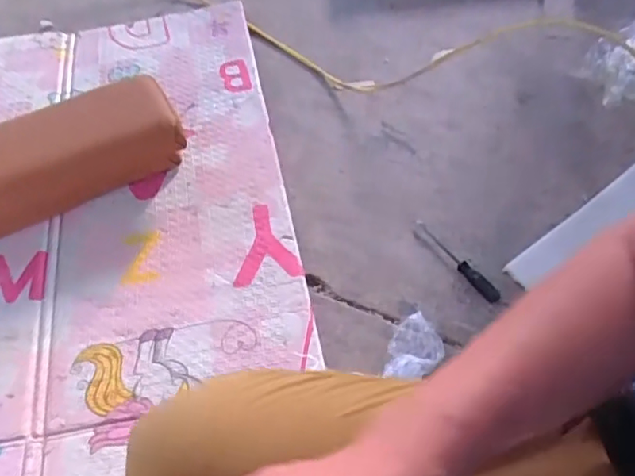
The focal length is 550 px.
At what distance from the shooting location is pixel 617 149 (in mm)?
965

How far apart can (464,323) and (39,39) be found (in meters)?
1.01

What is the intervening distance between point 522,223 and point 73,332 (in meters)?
0.69

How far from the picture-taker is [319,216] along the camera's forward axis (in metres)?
0.90

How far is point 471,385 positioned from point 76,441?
570 mm

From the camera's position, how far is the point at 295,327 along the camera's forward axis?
783 mm

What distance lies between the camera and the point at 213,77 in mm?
1066

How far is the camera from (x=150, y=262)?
0.84 metres

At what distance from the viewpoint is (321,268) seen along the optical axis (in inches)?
33.11

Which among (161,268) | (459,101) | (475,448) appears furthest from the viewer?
(459,101)

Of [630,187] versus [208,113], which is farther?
[208,113]

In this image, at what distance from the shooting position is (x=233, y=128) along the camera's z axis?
98.5 centimetres

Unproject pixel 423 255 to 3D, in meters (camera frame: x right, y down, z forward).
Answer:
(0.162, 0.026, 0.856)

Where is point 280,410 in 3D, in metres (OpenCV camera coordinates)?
(-0.025, 0.118, 0.375)

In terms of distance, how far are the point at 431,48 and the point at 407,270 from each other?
548mm

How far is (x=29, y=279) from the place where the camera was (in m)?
0.82

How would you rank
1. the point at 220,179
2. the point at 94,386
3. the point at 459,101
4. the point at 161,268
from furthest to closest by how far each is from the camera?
the point at 459,101
the point at 220,179
the point at 161,268
the point at 94,386

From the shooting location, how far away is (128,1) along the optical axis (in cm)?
127.5

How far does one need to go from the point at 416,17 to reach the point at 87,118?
686 mm

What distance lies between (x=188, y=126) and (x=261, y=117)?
13.6 cm

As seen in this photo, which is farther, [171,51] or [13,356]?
[171,51]

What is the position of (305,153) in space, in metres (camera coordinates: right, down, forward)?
(-0.022, -0.148, 0.968)

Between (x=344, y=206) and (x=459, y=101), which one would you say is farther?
(x=459, y=101)
